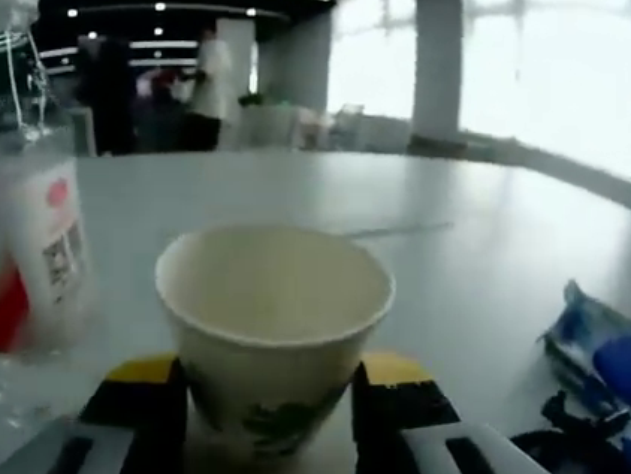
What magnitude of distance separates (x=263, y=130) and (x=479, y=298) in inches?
75.79

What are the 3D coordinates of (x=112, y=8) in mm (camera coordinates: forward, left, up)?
(3070, 2867, 3430)

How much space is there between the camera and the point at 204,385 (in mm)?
77

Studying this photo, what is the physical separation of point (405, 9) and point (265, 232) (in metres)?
3.69

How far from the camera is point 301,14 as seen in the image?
14.576 ft

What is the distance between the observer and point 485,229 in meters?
0.41

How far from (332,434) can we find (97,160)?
0.79 m

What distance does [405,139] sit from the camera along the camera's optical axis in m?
2.41

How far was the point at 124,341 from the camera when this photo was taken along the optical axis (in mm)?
146

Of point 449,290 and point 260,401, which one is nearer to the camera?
point 260,401

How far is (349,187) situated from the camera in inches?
21.45

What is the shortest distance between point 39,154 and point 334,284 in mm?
102

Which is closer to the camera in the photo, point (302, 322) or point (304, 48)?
point (302, 322)

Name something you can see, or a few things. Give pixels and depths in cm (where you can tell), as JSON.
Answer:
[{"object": "blue packet", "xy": [619, 371]}, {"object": "paper cup", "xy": [272, 328], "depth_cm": 12.1}, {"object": "black cable", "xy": [567, 446]}, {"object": "table", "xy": [432, 229], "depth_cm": 38.5}]

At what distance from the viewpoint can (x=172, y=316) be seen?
7.1 cm

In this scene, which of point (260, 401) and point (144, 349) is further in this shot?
point (144, 349)

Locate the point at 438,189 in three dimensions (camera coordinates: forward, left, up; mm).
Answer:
(630, -262, 96)

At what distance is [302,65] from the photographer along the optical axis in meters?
4.58
